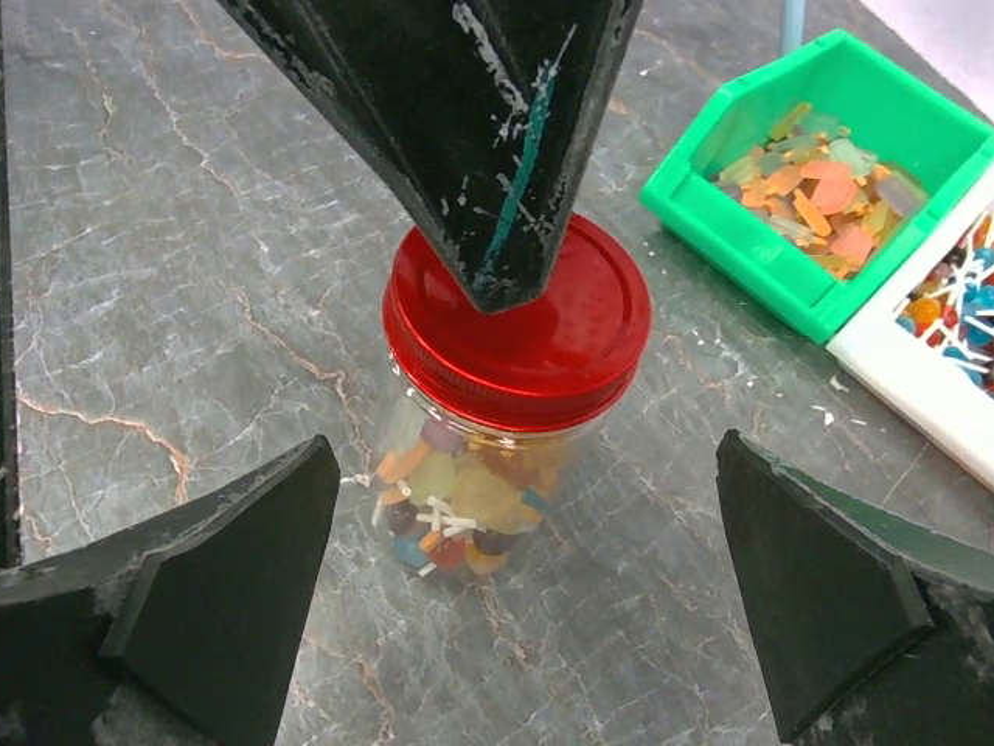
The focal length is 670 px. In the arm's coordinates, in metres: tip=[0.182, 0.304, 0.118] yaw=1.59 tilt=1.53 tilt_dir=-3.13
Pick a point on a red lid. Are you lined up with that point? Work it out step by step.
Red lid: at (528, 369)
Where the gripper would land if lowered straight down: (525, 450)
Gap right in the picture ≈ -0.003 m
Gap up in the picture ≈ 0.011 m
Picture right, in the arm's axes = (cos(yaw), sin(yaw)) = (cos(1.59), sin(1.59)) = (-0.019, 1.000)
Picture up, in the arm's axes = (-sin(yaw), cos(yaw)) = (-1.000, -0.019)
Move = gap right × picture right + gap up × picture up = -0.003 × (-0.019, 1.000) + 0.011 × (-1.000, -0.019) = (-0.011, -0.003) m
Target = tip + move = (0.182, 0.304) + (-0.011, -0.003) = (0.171, 0.301) m
Length of the move = √((-0.011)² + (-0.003)²) = 0.011 m
Lined up (within 0.02 m)? 0.011 < 0.02, so yes
